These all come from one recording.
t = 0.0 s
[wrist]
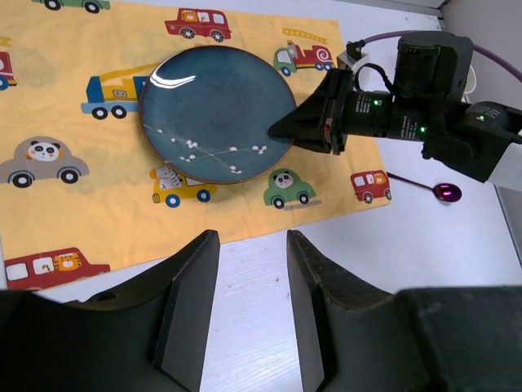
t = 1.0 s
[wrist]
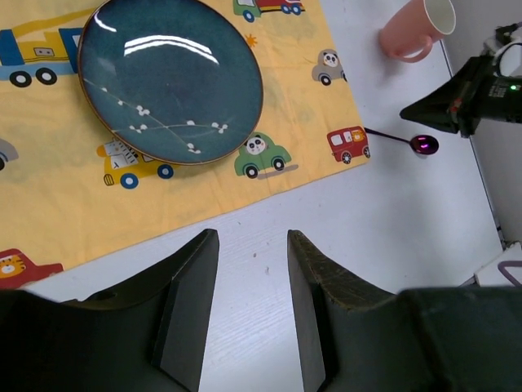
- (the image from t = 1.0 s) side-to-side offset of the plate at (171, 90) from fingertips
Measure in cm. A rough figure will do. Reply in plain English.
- 10 cm left.
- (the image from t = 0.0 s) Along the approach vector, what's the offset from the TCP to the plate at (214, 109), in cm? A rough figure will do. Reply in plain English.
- About 31 cm.
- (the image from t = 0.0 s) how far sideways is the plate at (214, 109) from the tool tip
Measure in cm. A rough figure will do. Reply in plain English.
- Estimate: 6 cm left.
